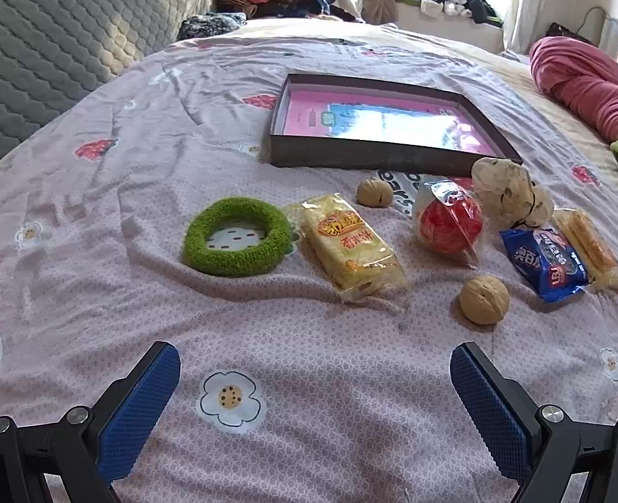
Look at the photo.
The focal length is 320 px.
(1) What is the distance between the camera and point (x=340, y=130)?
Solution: Around 39.2 cm.
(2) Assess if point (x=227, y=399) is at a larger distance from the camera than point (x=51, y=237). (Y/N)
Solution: N.
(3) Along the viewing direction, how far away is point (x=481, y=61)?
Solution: Around 101.4 cm.
